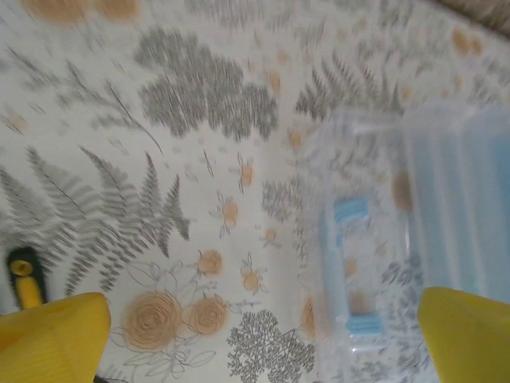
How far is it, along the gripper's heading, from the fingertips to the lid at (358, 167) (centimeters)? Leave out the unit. 23.4
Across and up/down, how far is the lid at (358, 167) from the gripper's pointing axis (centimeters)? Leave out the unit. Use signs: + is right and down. (+10.3, +4.7)
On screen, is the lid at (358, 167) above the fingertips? yes
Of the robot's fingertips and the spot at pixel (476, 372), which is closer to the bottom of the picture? the spot at pixel (476, 372)
